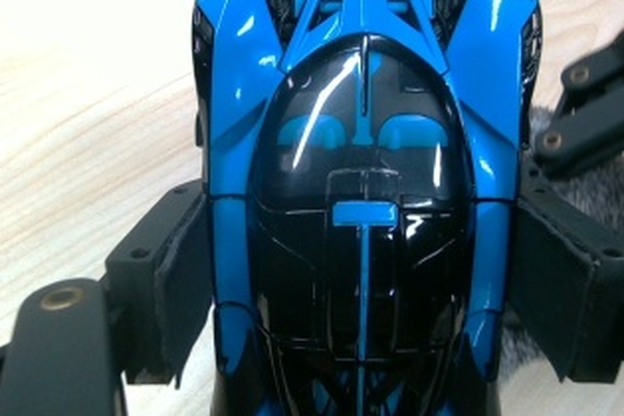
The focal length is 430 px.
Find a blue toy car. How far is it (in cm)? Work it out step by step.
Pixel: (367, 40)
Opposite edges: (205, 177), (518, 177)
Span in pixels = 518 − 205 = 313 px
Physical span ≈ 5.7 cm
Distance from the camera = focal length × physical span ÷ span in pixels = 430 × 5.7 ÷ 313 = 7.8 cm
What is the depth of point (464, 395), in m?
0.078
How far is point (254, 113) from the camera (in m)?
0.076
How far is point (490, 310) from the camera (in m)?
0.078
